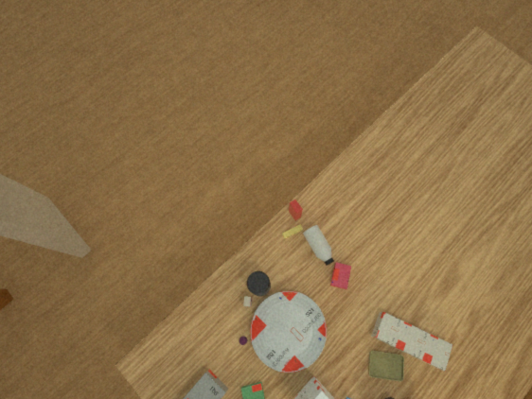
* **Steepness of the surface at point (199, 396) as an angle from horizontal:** 0 degrees
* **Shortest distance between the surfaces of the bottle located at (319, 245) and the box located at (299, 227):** 1.4 cm
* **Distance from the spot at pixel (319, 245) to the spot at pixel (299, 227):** 9.8 cm
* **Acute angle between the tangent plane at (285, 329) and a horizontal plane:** 0 degrees
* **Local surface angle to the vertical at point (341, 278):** 90 degrees
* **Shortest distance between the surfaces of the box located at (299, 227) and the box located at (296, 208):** 1.9 cm
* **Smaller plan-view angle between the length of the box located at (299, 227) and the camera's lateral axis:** 26 degrees
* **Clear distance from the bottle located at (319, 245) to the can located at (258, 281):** 16.4 cm
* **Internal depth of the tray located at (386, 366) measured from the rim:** 1.4 cm
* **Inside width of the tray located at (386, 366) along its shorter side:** 6.7 cm
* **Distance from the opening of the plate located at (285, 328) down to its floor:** 2.3 cm
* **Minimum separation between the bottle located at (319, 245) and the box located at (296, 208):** 5.2 cm
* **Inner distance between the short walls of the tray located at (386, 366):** 9.6 cm
